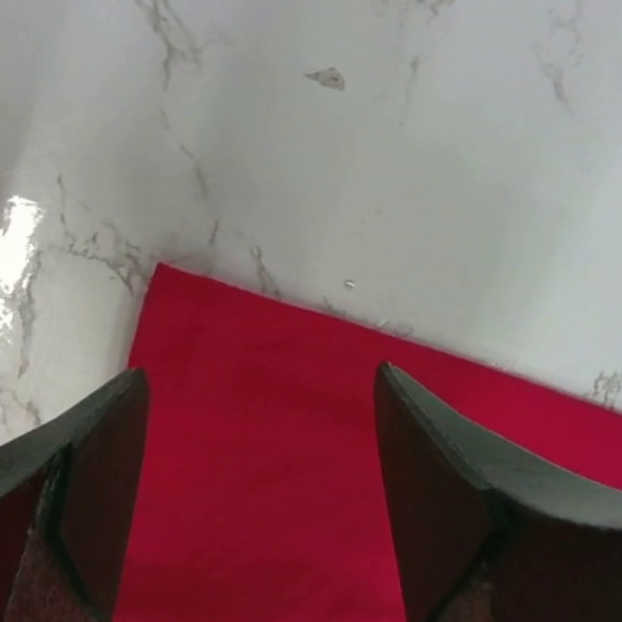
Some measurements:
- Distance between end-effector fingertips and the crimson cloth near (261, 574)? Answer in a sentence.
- The Euclidean distance from the gripper fingertips to the crimson cloth near (261, 574) is 10 cm.
